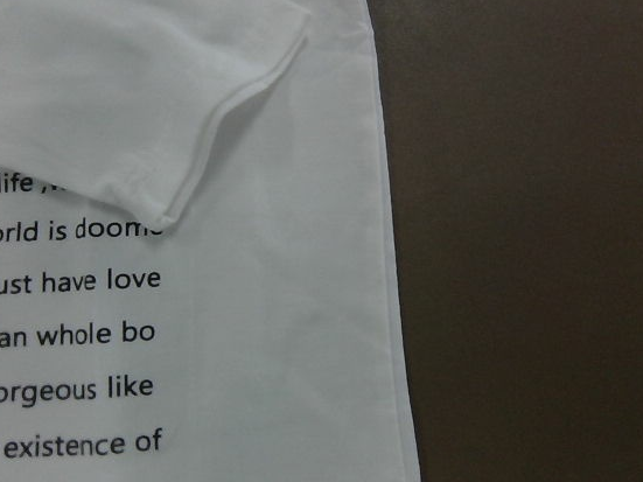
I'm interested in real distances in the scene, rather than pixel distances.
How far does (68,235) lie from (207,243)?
0.199 ft

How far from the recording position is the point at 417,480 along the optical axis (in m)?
0.220

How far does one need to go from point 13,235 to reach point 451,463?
0.210 metres

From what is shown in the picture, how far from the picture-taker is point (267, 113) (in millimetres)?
244

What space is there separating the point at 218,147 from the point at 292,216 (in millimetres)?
46

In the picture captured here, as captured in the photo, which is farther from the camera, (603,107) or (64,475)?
(603,107)

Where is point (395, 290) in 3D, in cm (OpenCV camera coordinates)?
(3.2, 2.1, 23.2)

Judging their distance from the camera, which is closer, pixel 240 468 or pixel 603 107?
pixel 240 468

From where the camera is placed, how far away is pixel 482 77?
0.246 metres

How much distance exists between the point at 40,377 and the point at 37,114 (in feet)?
0.381

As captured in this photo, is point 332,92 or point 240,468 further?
point 332,92

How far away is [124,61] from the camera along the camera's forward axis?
248mm

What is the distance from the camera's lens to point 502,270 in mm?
233

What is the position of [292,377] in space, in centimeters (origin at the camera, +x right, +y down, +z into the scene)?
(-1.2, 5.7, 22.7)

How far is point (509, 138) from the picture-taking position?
0.242m

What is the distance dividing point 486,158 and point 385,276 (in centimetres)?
7.0

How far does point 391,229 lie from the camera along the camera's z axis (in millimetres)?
236

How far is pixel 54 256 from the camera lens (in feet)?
0.769

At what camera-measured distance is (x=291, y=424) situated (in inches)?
8.82

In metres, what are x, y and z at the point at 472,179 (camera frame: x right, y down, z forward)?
(0.067, -0.027, 0.239)

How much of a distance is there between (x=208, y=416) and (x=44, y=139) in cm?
14.2
